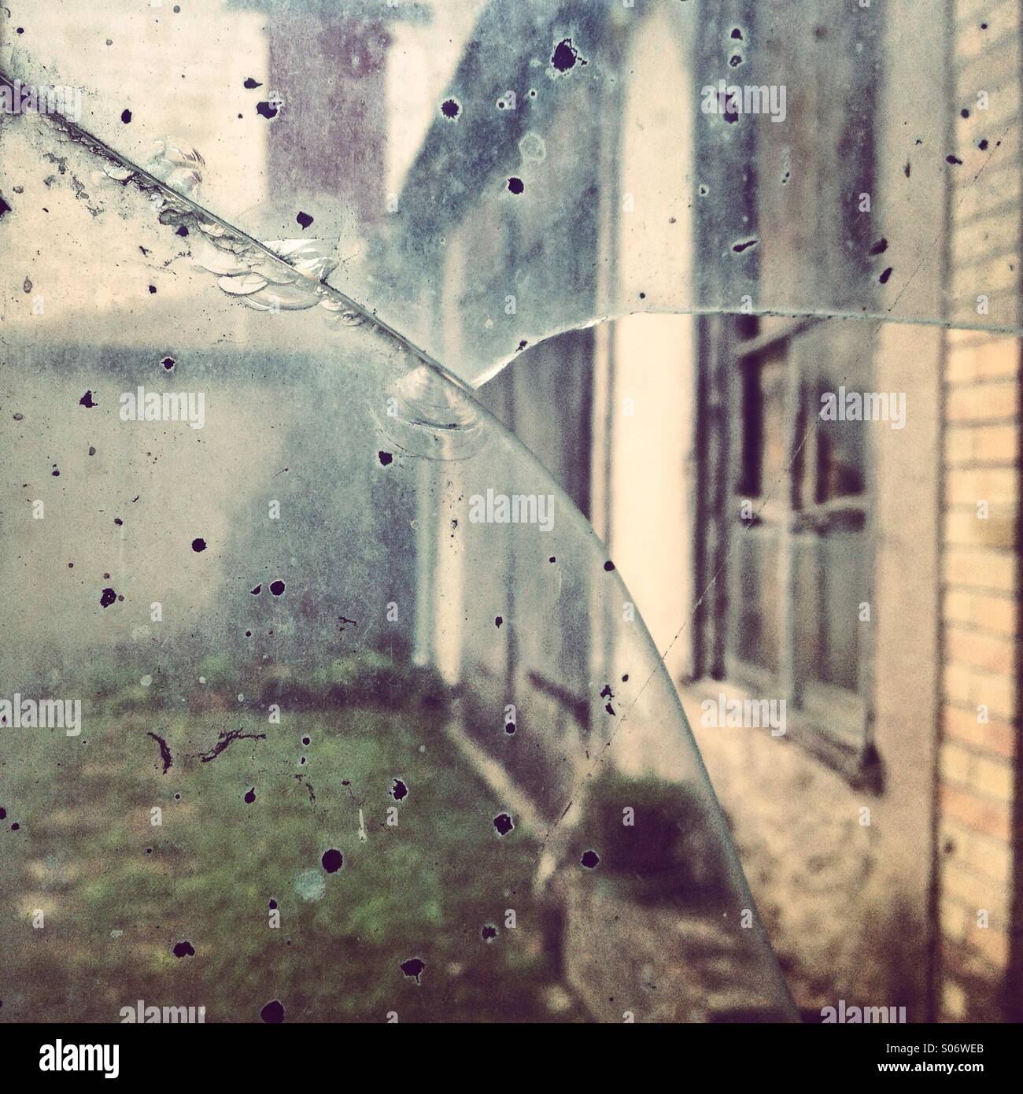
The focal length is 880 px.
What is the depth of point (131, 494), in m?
1.400
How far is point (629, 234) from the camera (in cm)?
140.0
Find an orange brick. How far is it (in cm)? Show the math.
Pixel: (976, 813)
Opposite edges: (939, 794), (1011, 830)
Apparent size = sqrt((1011 - 939)**2 + (830 - 794)**2) = 80 px
Real size ~ 13.0 cm
Distance = focal length * real size / apparent size = 880 * 13.0 / 80 = 143.0 cm
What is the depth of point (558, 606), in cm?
142.2
